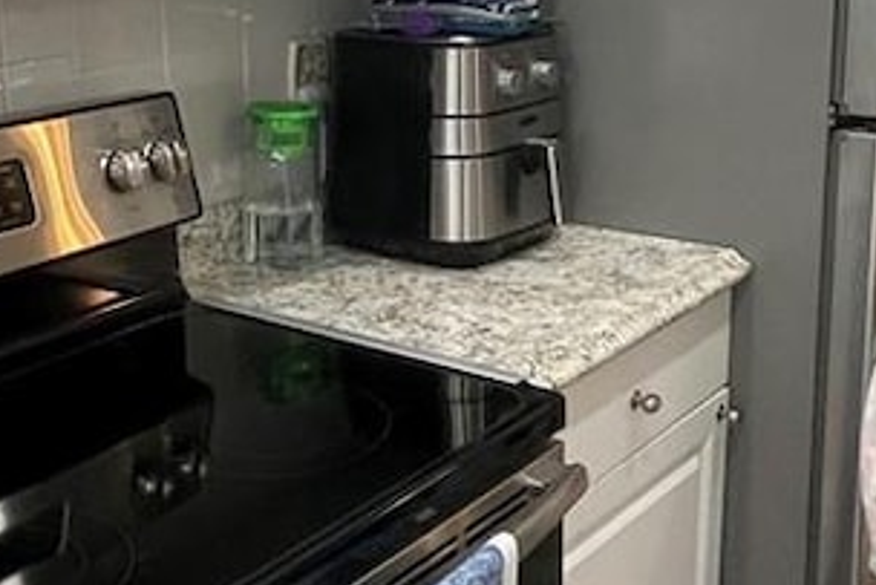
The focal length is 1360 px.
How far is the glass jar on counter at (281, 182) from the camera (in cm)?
194.7
